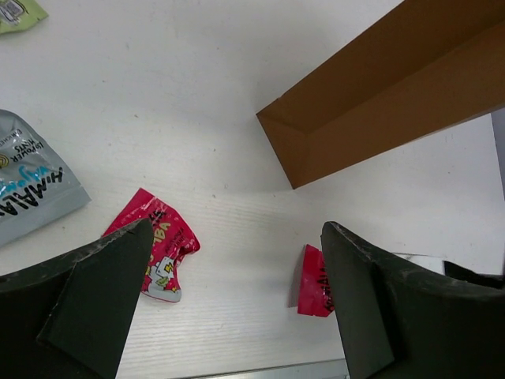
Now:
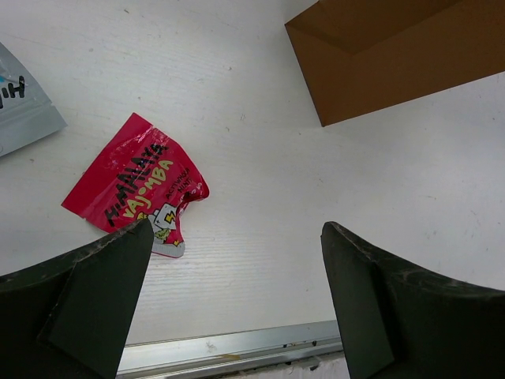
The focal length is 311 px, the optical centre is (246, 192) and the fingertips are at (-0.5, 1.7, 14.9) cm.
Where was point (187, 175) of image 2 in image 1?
[182, 234]
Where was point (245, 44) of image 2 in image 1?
[225, 131]
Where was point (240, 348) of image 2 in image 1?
out of view
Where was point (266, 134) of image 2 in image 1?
[246, 198]
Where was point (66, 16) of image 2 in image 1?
[93, 123]
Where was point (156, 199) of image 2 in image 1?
[158, 253]
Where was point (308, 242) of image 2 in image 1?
[289, 288]
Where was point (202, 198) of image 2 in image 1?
[194, 251]
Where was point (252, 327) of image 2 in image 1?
[243, 367]
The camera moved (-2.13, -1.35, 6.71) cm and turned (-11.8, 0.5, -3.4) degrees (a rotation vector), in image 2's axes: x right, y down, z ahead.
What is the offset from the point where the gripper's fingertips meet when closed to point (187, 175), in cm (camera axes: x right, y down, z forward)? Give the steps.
Match in image 1: (182, 234)
Lens distortion: small
Corrected for the turn = (182, 234) rotated by (11.8, -0.5, 3.4) degrees = (179, 166)
Shift in y = 166 − 175 = -9 px, too small to triangulate
Depth by eye ≈ 24.5 cm
Right of the camera = (x − centre x) × depth ÷ focal length = (187 − 246) × 24.5 ÷ 311 = -4.6 cm
Down from the camera = (y − centre y) × depth ÷ focal length = (175 − 192) × 24.5 ÷ 311 = -1.3 cm
From the fingertips = (right, down, depth) − fingertips = (-4.6, -1.3, 24.5) − (-0.5, 1.7, 14.9) = (-4.1, -3.0, 9.6) cm
Would closing now pinch that exact spot? no
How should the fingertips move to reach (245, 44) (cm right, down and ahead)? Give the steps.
Match in image 1: (225, 131)
Lens distortion: small
Corrected for the turn = (225, 131) rotated by (11.8, -0.5, 3.4) degrees = (227, 59)
Shift in x = 227 − 245 = -18 px
Pixels from centre = 227 − 246 = -19 px
Depth = (focal length × move right − pixels from centre × move ahead) ÷ shift = (311 × (-2.13) − (-19) × 6.71) ÷ (-18) = (-662.43 − (-127.49)) ÷ (-18) = -534.94 ÷ (-18) = 29.7 cm
Right of the camera = (x − centre x) × depth ÷ focal length = (245 − 246) × 29.7 ÷ 311 = -0.1 cm
Down from the camera = (y − centre y) × depth ÷ focal length = (44 − 192) × 29.7 ÷ 311 = -14.1 cm
From the fingertips = (right, down, depth) − fingertips = (-0.1, -14.1, 29.7) − (-0.5, 1.7, 14.9) = (0.4, -15.8, 14.8) cm
Would closing now pinch that exact spot? no
